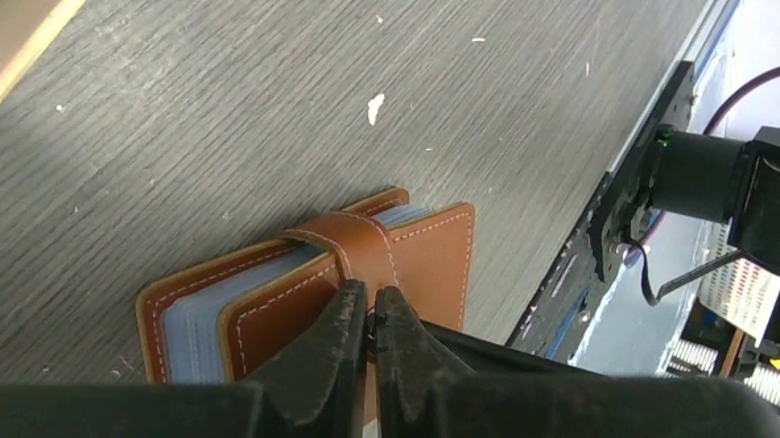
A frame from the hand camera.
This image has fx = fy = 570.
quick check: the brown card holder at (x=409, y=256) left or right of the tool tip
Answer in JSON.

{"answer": "right"}

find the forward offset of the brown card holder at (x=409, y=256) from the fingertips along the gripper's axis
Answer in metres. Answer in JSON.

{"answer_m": 0.018}

